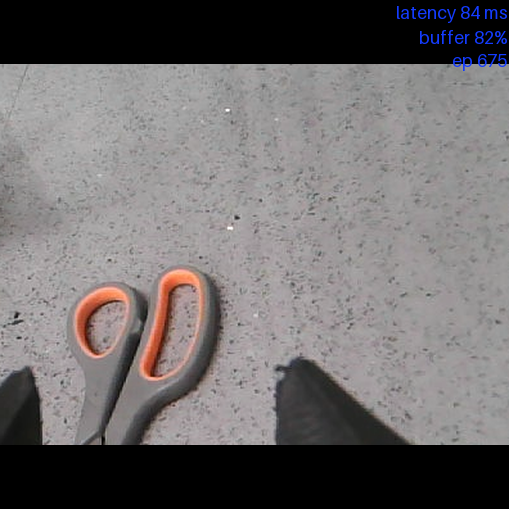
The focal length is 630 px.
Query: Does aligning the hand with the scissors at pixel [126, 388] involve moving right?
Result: No.
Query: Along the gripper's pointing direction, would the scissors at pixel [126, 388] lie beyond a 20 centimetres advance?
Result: No.
